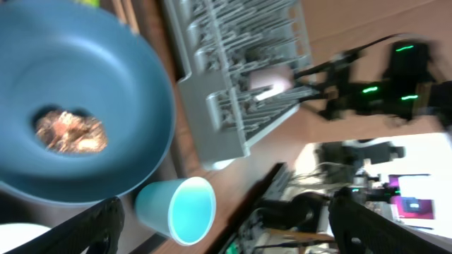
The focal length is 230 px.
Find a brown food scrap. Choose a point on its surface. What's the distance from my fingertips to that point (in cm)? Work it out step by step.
Where the fingertips would meet: at (225, 208), depth: about 9.5 cm
Brown food scrap: at (71, 133), depth: about 23.0 cm
Ahead = object depth - fingertip depth = 23.0 - 9.5 = 13.5 cm
Right of the fingertips: about -15.7 cm
Down from the fingertips: about -2.7 cm
Straight-line distance = sqrt(ahead^2 + right^2 + down^2) = sqrt(13.5^2 + (-15.7)^2 + (-2.7)^2) = 20.9 cm
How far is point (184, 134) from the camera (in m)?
0.390
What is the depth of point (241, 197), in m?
0.510
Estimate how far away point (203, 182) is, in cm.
29.0
